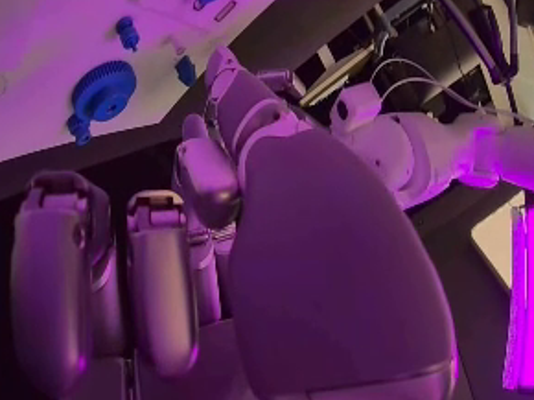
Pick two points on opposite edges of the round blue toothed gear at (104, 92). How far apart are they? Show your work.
True size ≈ 4.4 cm
Edge pixels: (104, 63), (104, 120)
Apparent size = 120 − 63 = 57 px
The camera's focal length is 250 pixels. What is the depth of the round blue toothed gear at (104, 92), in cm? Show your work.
Depth = focal length × true size ÷ apparent size = 250 × 4.4 ÷ 57 = 19.3 cm
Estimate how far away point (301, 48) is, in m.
0.522
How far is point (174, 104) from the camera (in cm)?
34.4
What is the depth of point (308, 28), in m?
0.441
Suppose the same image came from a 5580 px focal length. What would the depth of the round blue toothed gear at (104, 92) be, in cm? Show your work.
Depth = focal length × true size ÷ apparent size = 5580 × 4.4 ÷ 57 = 430.7 cm
